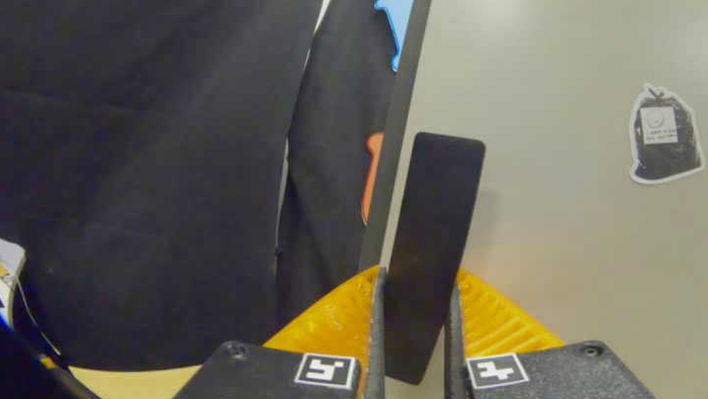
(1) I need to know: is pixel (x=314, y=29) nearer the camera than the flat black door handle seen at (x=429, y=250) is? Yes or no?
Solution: no
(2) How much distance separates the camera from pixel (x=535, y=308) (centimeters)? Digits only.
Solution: 12.6
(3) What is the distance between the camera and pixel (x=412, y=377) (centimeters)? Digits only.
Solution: 13.3
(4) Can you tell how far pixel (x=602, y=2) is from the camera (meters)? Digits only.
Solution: 0.095
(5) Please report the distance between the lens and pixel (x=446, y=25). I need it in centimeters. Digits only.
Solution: 14.6
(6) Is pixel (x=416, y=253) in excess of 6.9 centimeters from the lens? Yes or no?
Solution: yes
